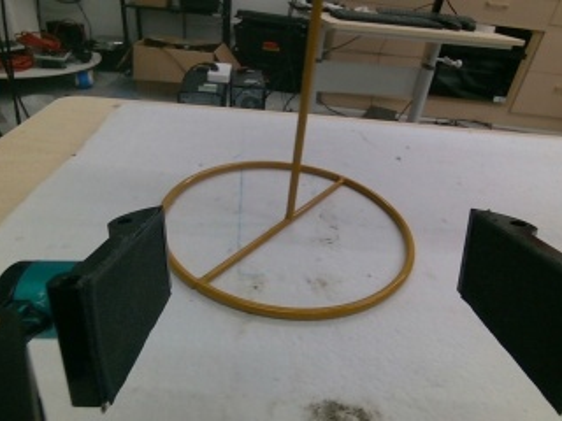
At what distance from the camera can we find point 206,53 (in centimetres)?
226.3

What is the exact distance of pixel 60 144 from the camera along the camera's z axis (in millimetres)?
330

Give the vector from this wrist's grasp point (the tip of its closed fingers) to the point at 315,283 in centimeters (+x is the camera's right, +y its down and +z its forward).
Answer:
(0.9, 3.2, 8.6)

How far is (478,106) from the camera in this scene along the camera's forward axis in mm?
2521

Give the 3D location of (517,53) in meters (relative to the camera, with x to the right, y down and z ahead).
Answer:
(1.476, -0.982, 2.373)

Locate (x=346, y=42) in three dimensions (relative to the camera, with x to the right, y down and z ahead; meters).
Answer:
(0.385, -0.981, 2.220)

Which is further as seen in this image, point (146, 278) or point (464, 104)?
point (464, 104)

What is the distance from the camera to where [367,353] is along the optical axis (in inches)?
6.56

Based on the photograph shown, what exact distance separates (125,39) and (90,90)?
2.149 feet

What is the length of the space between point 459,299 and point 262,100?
60.70 inches

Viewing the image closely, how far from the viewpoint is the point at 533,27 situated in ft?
7.410

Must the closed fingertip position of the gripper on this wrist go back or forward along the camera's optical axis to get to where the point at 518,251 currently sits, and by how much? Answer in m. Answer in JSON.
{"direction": "back", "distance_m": 0.030}

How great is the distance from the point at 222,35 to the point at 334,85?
1399 millimetres

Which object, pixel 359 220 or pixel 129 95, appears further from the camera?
pixel 129 95

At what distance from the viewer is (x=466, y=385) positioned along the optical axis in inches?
6.25

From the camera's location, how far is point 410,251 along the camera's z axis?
22.7cm

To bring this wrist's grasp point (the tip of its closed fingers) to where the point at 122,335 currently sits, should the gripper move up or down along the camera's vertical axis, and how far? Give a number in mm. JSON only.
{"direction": "down", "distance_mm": 18}

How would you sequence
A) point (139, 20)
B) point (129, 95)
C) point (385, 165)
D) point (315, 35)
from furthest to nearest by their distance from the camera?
1. point (139, 20)
2. point (129, 95)
3. point (385, 165)
4. point (315, 35)

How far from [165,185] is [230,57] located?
246.3cm

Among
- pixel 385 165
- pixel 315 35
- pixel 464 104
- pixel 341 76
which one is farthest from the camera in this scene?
pixel 464 104

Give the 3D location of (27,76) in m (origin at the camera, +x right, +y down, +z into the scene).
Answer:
(-1.396, -0.739, 2.052)

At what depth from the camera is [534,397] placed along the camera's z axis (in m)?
0.158

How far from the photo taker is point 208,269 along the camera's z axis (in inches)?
7.83

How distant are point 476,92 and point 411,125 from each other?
2.456m

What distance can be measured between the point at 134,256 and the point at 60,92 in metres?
2.560

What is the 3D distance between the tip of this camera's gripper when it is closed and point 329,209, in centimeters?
15.2

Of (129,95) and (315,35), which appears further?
(129,95)
